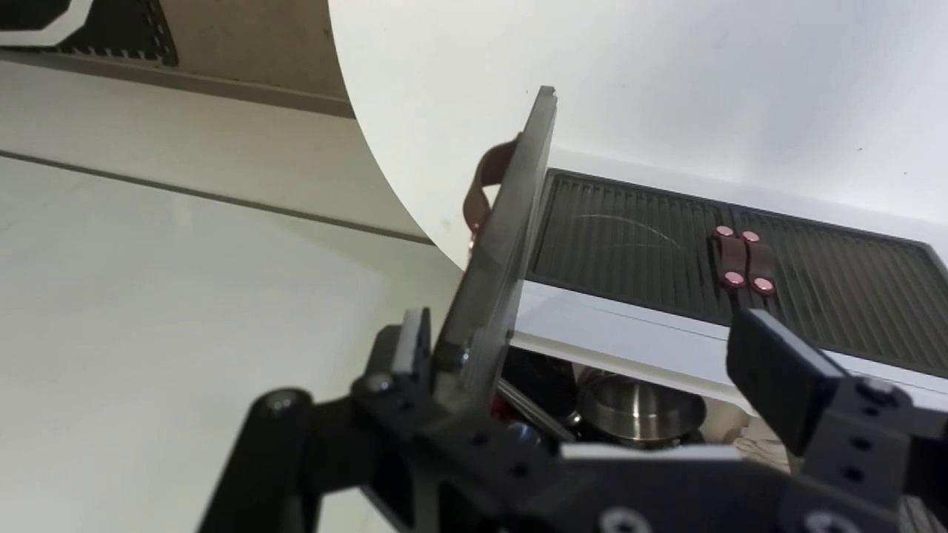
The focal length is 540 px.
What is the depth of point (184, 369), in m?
0.821
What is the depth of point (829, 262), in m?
0.524
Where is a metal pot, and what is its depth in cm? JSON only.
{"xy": [641, 408], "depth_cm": 45.4}
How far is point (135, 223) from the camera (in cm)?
109.6
